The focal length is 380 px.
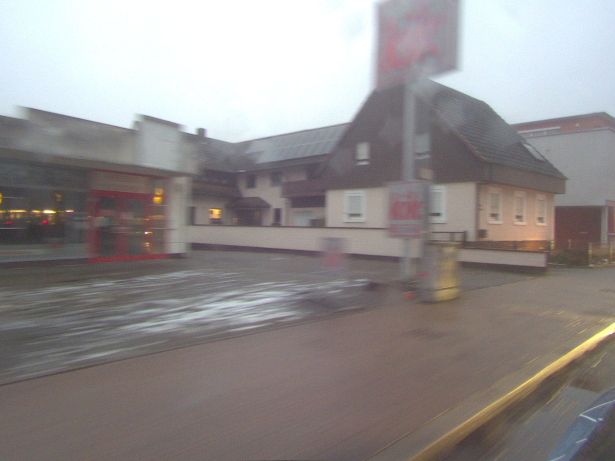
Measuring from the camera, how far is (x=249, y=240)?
20426 mm

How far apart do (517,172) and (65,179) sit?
20.2 meters

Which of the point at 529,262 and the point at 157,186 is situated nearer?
the point at 529,262

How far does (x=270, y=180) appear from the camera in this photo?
29449 mm

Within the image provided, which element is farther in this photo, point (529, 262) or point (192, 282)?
point (529, 262)

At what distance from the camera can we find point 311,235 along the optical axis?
705 inches

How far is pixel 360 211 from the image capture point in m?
20.2

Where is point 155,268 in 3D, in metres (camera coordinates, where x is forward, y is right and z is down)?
(11.80, -4.81, 1.15)

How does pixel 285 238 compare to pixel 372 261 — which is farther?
pixel 285 238

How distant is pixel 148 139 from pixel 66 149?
2.49 metres

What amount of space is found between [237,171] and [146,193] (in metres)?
17.0

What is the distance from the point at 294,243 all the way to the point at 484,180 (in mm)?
8862

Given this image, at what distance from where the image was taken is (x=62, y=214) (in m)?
22.3

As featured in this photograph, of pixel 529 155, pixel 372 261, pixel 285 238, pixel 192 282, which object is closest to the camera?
pixel 192 282

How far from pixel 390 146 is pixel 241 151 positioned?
16.9 m

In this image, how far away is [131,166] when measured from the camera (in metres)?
13.0

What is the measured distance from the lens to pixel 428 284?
293 inches

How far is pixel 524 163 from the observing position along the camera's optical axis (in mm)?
18447

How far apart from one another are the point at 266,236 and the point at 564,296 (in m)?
13.6

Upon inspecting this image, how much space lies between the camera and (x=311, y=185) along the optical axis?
2566cm

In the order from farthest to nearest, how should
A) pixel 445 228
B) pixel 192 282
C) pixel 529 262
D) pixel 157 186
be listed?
pixel 445 228 > pixel 157 186 > pixel 529 262 > pixel 192 282

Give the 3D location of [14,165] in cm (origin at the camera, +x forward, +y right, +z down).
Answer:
(1140, -915, -196)

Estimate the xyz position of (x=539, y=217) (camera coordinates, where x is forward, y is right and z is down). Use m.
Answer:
(20.64, 12.05, -0.66)
